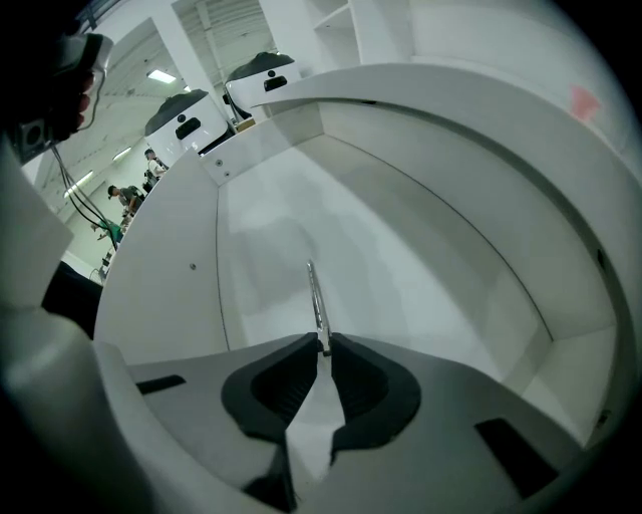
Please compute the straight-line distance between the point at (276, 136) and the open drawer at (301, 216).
About 24.3 centimeters

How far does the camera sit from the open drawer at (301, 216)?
About 18.5 centimeters

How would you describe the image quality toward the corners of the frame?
Dark and vignetted, with wide-angle distortion

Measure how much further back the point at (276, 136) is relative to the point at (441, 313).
About 16.8 centimeters

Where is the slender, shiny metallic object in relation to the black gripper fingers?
The slender metallic object is between the tips of the two black gripper fingers.

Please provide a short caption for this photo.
Gripper holding a slender metallic object

